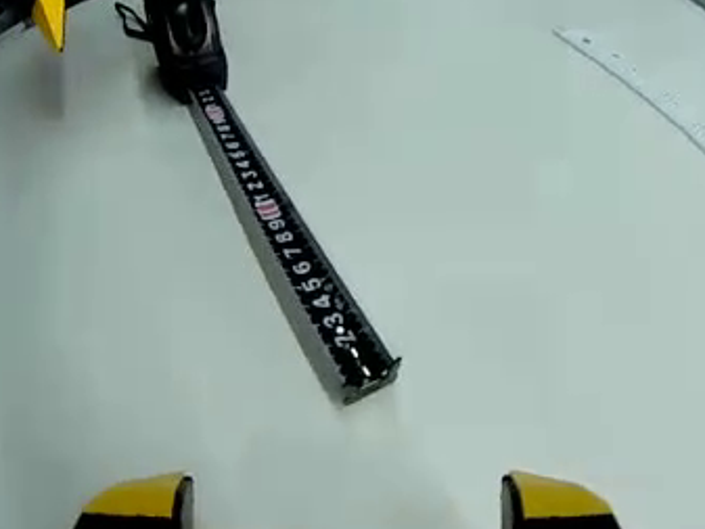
What's the depth of the spot at (91, 103) in this frame? Tell me briefly. I'd estimate 302mm.
Guess how far the spot at (128, 515) is from the lens. Tell me briefly. 75mm, roughly.
How far into the scene is the spot at (392, 218), counting from the camera? Tell me briefly. 230mm from the camera.
Distance of the spot at (235, 3) from the lens? Tell me briefly. I'd say 399mm.
Between the spot at (666, 385) and the spot at (277, 383), how far is it? Tell me briefly. They're about 190mm apart.
Depth estimate for the spot at (613, 51), please. Tell me briefly. Roughly 371mm.
Give me the direct distance from the spot at (235, 3) to the spot at (128, 515). Tell me briefly. It comes to 470mm.
Find the distance between the spot at (277, 383) and the camera. Tell me briefly. The camera is 180mm from the spot at (277, 383).
